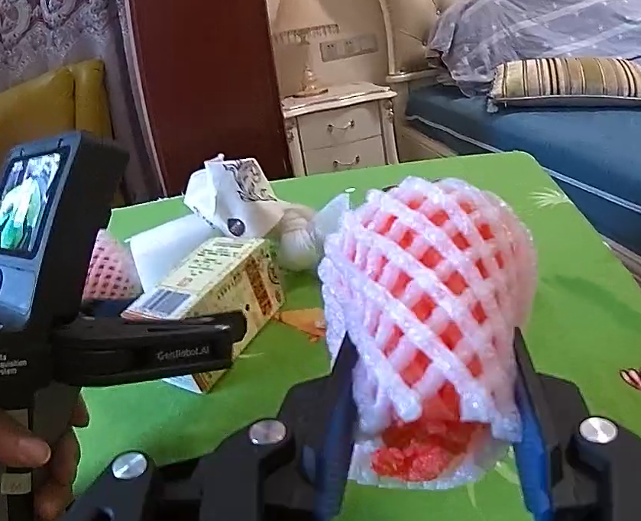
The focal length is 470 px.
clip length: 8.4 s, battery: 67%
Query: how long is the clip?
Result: the clip is 8.4 s long.
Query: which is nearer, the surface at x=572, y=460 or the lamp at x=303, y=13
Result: The surface at x=572, y=460
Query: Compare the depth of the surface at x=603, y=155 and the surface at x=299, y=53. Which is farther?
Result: The surface at x=299, y=53
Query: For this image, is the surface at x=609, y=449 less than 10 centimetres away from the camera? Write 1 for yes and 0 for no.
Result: 1
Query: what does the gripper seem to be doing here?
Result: it seems to be gripping a reddish object wrapped in pink foam netting over a green table.
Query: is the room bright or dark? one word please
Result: bright
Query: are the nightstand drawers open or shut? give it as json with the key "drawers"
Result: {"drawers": "shut"}
